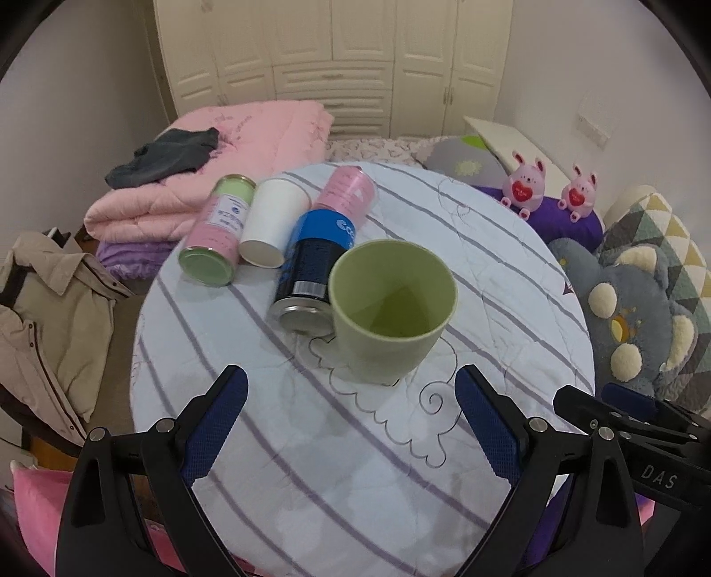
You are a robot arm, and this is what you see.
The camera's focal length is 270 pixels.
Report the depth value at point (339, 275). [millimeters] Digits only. 174
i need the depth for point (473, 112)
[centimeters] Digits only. 154.0
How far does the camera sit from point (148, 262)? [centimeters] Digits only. 84.4
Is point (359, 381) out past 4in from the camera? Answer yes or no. yes
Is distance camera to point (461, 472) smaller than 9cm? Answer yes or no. no
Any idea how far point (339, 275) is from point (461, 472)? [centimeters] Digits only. 18.7
